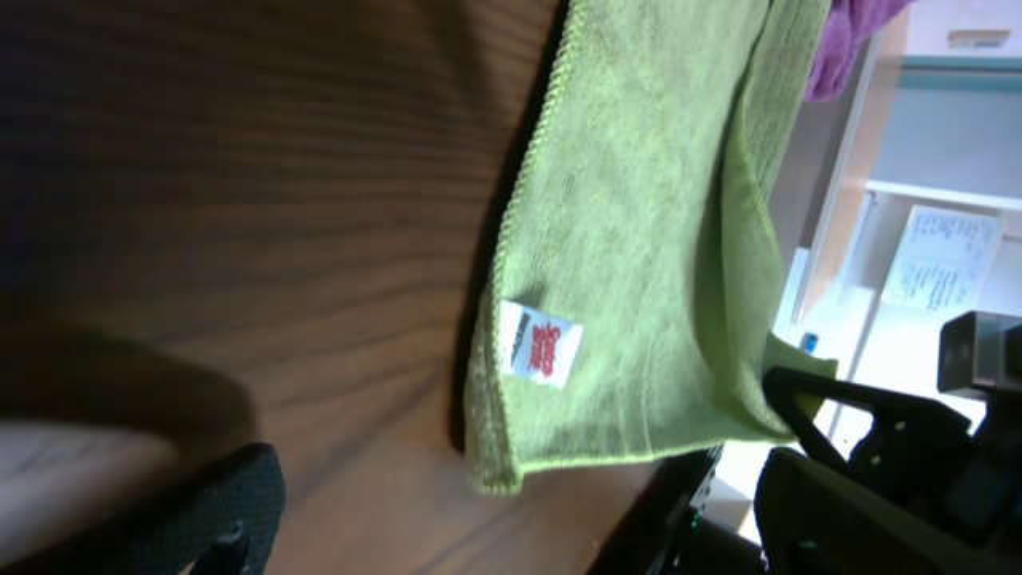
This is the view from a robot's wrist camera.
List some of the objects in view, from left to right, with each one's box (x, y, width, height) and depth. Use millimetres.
1. green cloth: [465, 0, 370, 494], 229 mm
2. white paper sheet: [881, 206, 122, 105], 2563 mm

